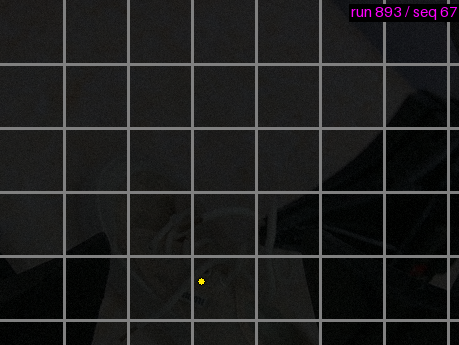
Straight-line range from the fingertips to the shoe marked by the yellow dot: 4.7 inches.
